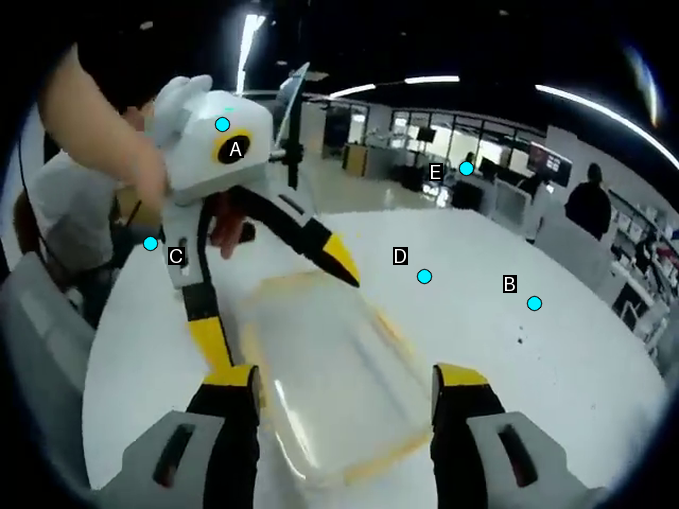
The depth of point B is 13.2 inches.
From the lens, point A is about 3.8 inches away.
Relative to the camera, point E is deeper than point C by 146.5 inches.
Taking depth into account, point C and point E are 206.8 inches apart.
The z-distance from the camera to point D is 15.0 inches.
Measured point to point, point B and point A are 21.5 inches apart.
